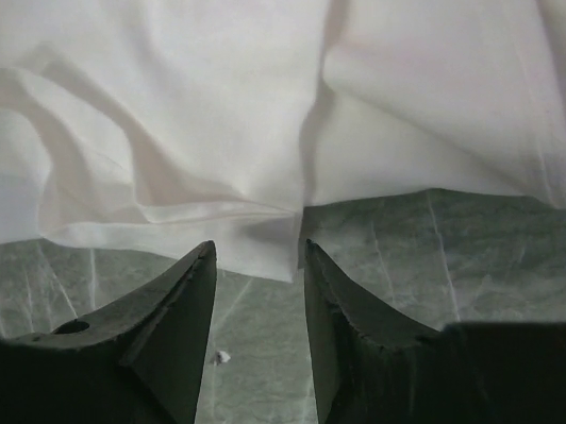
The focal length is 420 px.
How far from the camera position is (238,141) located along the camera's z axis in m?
0.15

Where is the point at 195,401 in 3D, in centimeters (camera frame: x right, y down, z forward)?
(-2.4, 5.3, 11.6)

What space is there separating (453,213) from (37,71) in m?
0.17

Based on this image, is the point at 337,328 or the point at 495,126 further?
the point at 495,126

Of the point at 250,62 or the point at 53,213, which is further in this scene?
the point at 53,213

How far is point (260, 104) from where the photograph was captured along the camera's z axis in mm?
145

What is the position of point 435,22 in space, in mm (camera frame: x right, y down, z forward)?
(43, -53, 116)

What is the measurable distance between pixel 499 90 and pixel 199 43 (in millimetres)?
98

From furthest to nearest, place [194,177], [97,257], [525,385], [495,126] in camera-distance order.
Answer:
[97,257]
[194,177]
[495,126]
[525,385]

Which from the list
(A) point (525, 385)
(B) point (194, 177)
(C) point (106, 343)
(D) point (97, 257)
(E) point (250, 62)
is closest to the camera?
(A) point (525, 385)

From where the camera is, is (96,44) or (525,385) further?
(96,44)

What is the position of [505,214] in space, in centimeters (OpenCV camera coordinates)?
(7.6, 0.1, 14.4)

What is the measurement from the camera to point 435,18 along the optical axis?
11.6 centimetres

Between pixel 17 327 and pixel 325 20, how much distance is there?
27.4cm

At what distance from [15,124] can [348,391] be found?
170 mm

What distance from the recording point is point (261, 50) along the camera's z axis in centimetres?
13.6

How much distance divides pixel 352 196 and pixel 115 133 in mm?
96

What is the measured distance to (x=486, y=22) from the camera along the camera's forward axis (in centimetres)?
11.1

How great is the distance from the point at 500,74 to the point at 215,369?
189mm

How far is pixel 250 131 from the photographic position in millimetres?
150

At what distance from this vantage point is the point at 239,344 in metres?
0.21

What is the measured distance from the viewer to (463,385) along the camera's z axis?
1.30 inches

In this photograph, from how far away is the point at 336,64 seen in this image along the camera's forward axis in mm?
125
